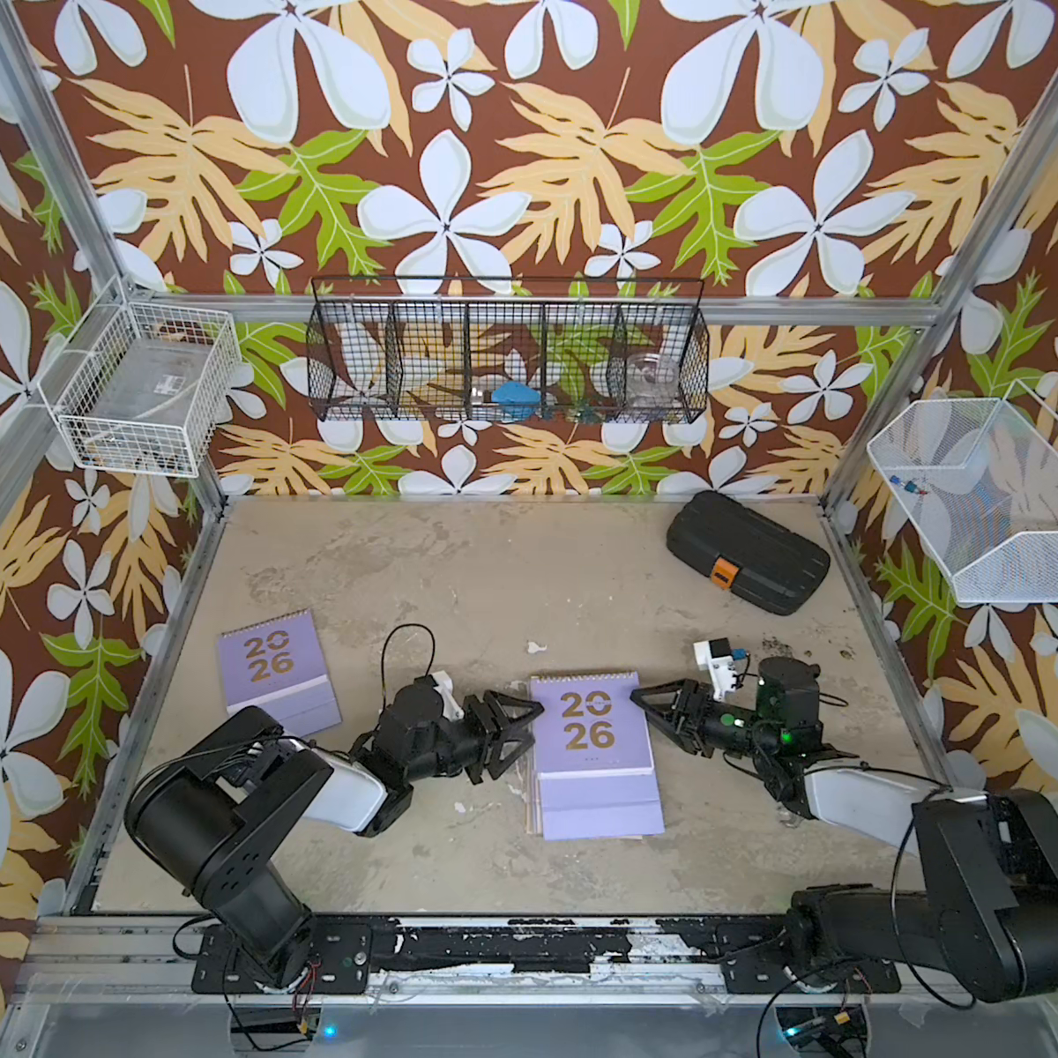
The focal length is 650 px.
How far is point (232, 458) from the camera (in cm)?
120.9
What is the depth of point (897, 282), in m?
0.94
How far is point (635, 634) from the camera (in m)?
1.05
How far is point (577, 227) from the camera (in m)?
0.88
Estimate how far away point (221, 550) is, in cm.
116.6
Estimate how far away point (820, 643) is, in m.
1.04
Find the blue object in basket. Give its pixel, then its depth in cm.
(518, 403), 94.5 cm
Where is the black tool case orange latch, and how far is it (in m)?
(770, 565), 1.061 m
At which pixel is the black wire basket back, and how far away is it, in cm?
(427, 349), 100.9 cm
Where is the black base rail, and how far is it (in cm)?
(752, 954), 75.6 cm
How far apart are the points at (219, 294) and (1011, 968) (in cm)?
112.1
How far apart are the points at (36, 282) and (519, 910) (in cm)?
96.6
